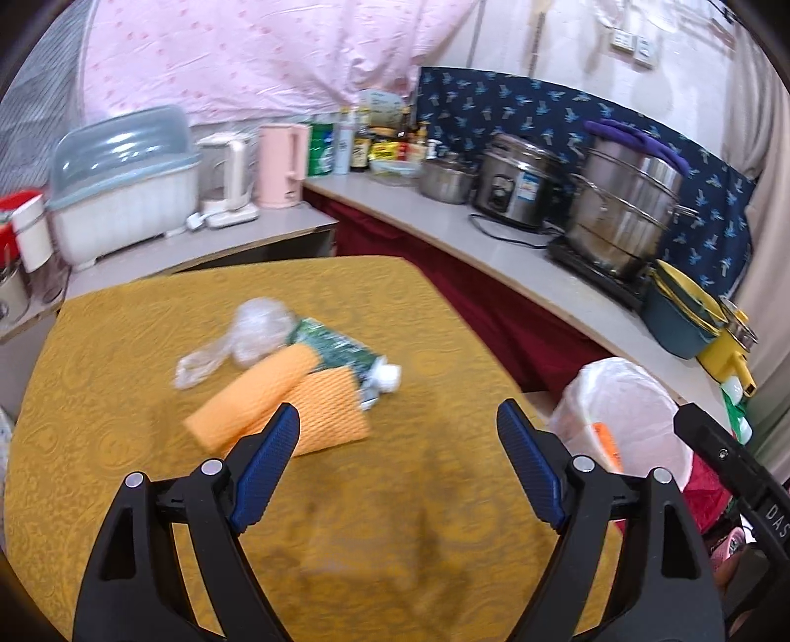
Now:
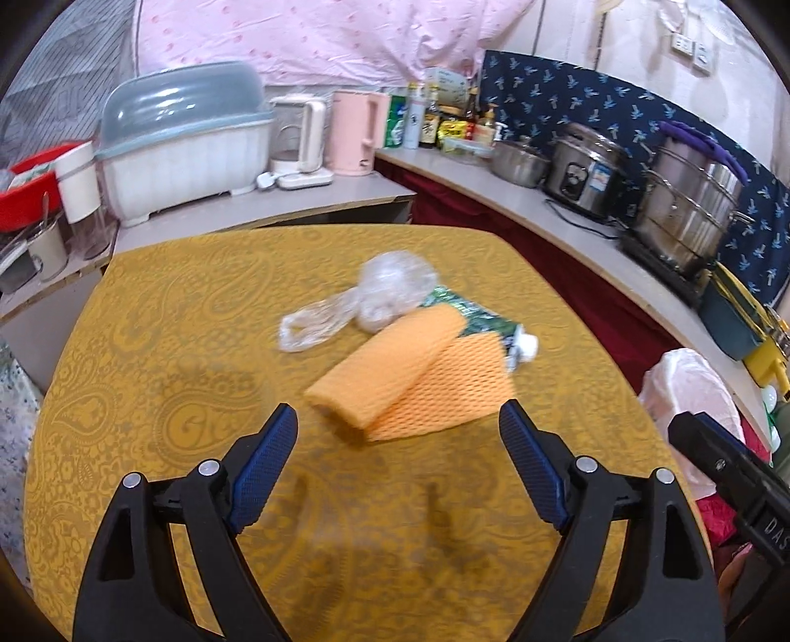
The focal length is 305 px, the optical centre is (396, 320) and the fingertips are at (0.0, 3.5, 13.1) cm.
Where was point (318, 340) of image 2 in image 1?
[201, 379]
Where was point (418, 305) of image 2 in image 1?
[283, 344]
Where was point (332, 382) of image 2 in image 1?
[201, 416]
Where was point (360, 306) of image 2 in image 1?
[233, 348]
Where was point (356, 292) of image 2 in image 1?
[231, 335]
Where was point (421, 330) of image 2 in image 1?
[275, 368]
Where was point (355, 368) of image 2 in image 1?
[218, 404]
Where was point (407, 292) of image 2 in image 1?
[266, 334]
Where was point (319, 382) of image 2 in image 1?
[190, 415]
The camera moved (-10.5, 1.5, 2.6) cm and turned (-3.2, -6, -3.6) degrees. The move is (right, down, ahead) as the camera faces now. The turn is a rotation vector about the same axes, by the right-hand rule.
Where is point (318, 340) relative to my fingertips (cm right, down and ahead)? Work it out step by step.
Same point in image 1: (201, 379)
Lens distortion: too large to triangulate
Estimated depth ≈ 26.1 cm
Right of the camera = (x - centre x) × depth / focal length = (318 - 396) × 26.1 / 305 = -6.7 cm
Down from the camera = (y - centre y) × depth / focal length = (340 - 320) × 26.1 / 305 = 1.7 cm
From the fingertips = (right, down, depth) - fingertips = (-6.7, 1.7, 26.1) - (0.0, 3.5, 13.1) = (-6.7, -1.8, 13.0) cm
Between the fingers? no
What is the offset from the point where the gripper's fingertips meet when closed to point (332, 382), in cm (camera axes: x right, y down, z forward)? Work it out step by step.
Same point in image 1: (201, 416)
Lens distortion: too large to triangulate
Estimated depth ≈ 19.9 cm
Right of the camera ≈ -4.3 cm
Down from the camera ≈ 4.2 cm
From the fingertips = (right, down, depth) - fingertips = (-4.3, 4.2, 19.9) - (0.0, 3.5, 13.1) = (-4.3, 0.7, 6.8) cm
Between the fingers? no
